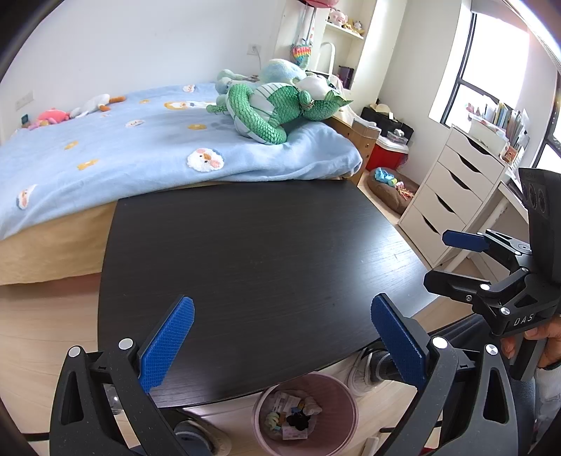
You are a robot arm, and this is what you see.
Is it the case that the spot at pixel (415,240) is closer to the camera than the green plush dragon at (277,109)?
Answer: No
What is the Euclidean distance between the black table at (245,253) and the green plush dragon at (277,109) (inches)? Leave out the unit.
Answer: 16
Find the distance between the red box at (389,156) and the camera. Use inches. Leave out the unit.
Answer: 58
